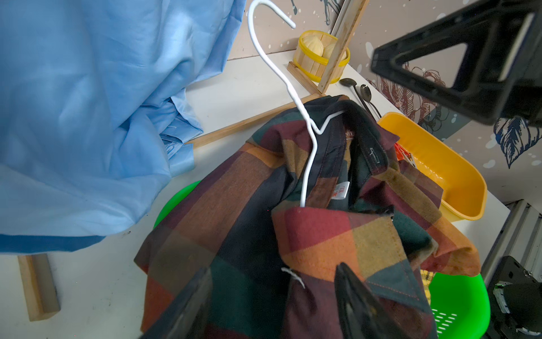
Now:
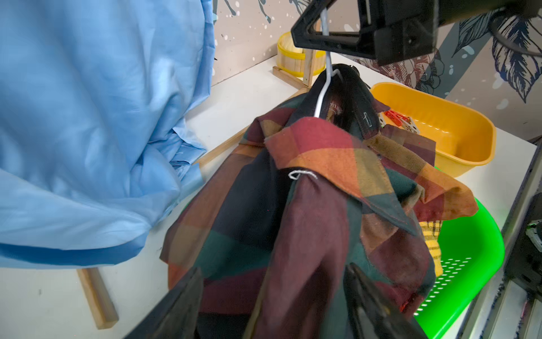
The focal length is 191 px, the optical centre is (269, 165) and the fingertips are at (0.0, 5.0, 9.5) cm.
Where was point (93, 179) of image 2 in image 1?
[66, 141]
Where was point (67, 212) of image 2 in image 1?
[23, 193]
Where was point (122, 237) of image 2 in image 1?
[95, 230]
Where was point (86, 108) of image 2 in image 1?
[78, 48]
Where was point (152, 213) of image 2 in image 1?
[139, 206]
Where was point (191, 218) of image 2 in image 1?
[188, 227]
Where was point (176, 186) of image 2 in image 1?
[166, 170]
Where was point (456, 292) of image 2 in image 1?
out of view
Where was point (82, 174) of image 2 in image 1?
[52, 131]
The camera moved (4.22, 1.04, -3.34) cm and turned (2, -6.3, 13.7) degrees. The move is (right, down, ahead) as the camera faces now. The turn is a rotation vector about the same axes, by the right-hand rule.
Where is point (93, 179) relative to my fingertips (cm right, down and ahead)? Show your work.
Same point in image 1: (66, 141)
Lens distortion: small
Corrected for the turn = (66, 141) rotated by (-2, 6.3, -13.7) degrees = (107, 191)
Disparity in x = 107 - 93 = 14 px
Pixels from centre = 107 - 269 = -162 px
Depth = (focal length × move right - pixels from centre × move ahead) / disparity = (191 × 4.22 - (-162) × (-3.34)) / 14 = (806.02 - 541.08) / 14 = 264.94 / 14 = 18.9 cm
Right of the camera = (x - centre x) × depth / focal length = (93 - 269) × 18.9 / 191 = -17.4 cm
Down from the camera = (y - centre y) × depth / focal length = (179 - 165) × 18.9 / 191 = 1.4 cm
From the fingertips = (right, down, depth) - fingertips = (-17.4, 1.4, 18.9) - (0.0, 5.0, 9.5) = (-17.4, -3.6, 9.4) cm
Between the fingers? no
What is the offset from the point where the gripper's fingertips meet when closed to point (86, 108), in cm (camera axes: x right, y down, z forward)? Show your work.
Same point in image 1: (78, 48)
Lens distortion: small, but non-square pixels can throw off triangulation
Estimated depth ≈ 16.9 cm
Right of the camera ≈ -16.3 cm
Down from the camera ≈ -4.8 cm
From the fingertips = (right, down, depth) - fingertips = (-16.3, -4.8, 16.9) - (0.0, 5.0, 9.5) = (-16.3, -9.8, 7.4) cm
Between the fingers? no
